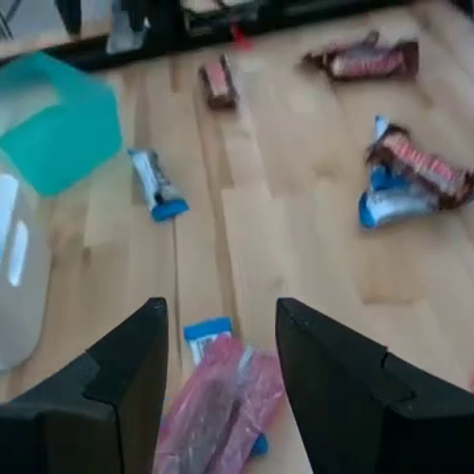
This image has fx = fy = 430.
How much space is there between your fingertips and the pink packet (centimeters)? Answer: roughly 17.3 cm
